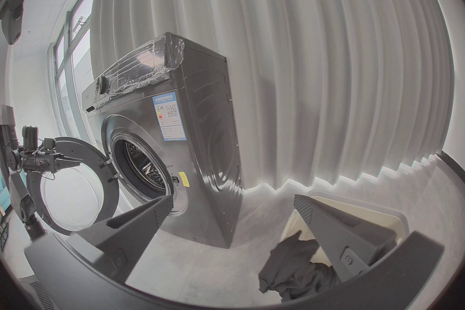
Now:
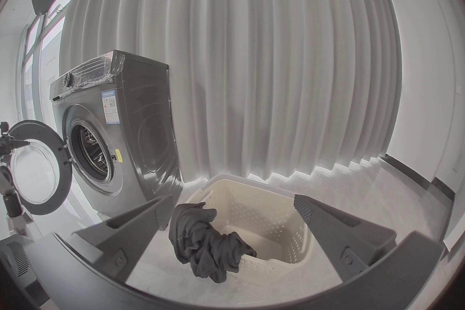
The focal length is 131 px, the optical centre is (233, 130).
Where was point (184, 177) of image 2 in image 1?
[244, 184]
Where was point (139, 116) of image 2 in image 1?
[207, 125]
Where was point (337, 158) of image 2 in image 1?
[403, 157]
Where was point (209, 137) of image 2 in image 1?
[278, 140]
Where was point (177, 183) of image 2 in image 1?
[240, 192]
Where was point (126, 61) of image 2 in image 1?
[186, 48]
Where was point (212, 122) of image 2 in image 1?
[282, 122]
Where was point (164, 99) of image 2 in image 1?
[226, 98]
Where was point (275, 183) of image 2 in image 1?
[342, 188]
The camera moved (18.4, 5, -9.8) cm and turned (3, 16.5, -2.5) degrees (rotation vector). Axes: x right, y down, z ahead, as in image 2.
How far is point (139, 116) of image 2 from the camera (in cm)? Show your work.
Same point in image 1: (207, 125)
Lens distortion: too large to triangulate
Estimated depth ≈ 43.4 cm
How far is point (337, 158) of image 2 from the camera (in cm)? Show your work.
Same point in image 1: (403, 157)
Lens distortion: too large to triangulate
Estimated depth ≈ 98.6 cm
